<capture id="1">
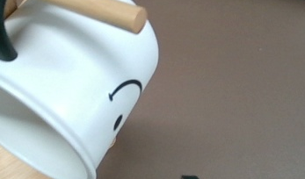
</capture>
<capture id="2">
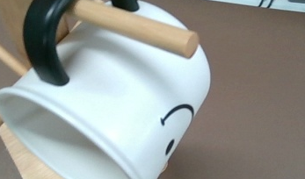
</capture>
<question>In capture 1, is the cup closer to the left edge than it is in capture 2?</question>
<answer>Yes.</answer>
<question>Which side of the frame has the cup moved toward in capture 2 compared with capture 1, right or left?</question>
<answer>Right.</answer>
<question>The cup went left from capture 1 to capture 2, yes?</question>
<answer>No.</answer>
